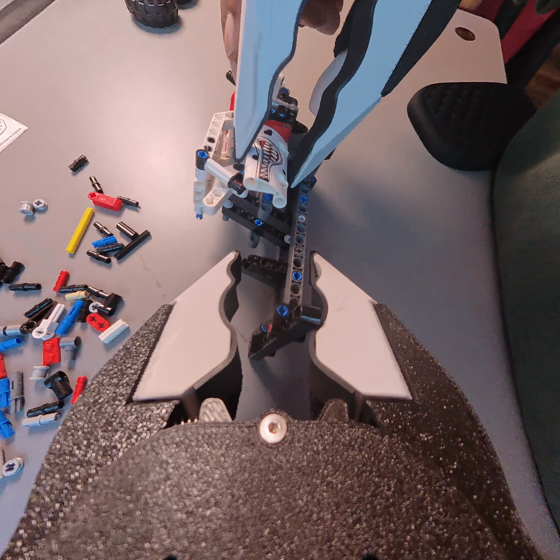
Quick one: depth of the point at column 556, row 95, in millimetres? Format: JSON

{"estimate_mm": 212}

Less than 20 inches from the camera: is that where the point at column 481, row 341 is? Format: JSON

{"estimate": true}

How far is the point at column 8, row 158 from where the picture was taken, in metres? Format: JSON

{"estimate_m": 0.194}

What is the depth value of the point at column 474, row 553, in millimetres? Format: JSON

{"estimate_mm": 37}

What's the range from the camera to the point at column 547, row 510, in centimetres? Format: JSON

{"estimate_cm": 16.4}

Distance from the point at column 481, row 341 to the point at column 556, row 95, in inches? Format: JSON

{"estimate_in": 9.2}

